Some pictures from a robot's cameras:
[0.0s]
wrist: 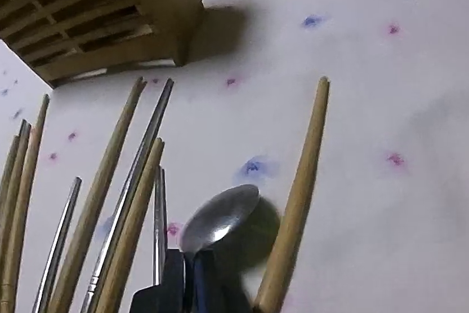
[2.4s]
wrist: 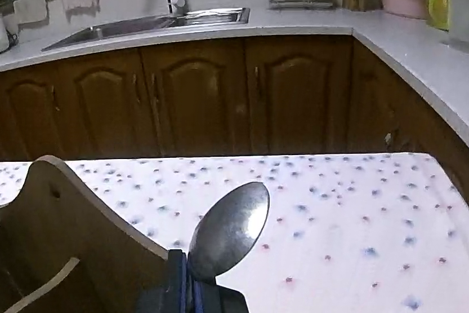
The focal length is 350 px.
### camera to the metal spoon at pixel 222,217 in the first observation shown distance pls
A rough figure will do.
Roughly 5 in.

